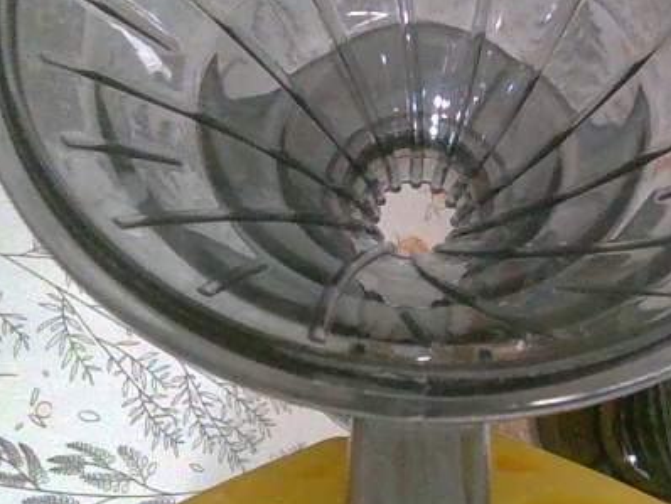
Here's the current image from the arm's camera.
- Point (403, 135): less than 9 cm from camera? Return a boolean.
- False
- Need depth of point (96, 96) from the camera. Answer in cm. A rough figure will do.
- 10 cm
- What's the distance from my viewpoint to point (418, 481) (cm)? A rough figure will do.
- 6 cm
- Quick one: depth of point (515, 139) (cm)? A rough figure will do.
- 15 cm
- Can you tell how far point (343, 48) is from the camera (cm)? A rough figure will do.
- 15 cm
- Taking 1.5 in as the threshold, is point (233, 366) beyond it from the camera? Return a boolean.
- True
